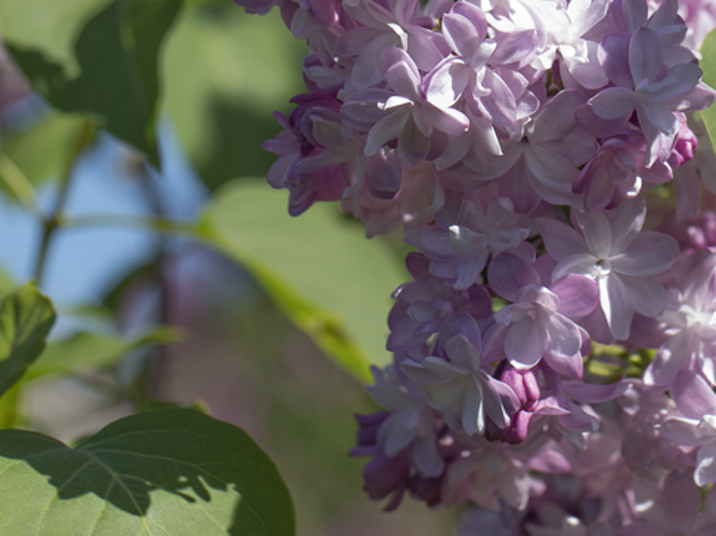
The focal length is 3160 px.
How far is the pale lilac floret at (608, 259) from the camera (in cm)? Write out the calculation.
Edges: (537, 220), (628, 337)
Actual size ≈ 2.3 cm
Size in pixels = √((628 - 537)² + (337 - 220)²) = 148 px
Depth = focal length × actual size / size in pixels = 3160 × 2.3 / 148 = 49.1 cm
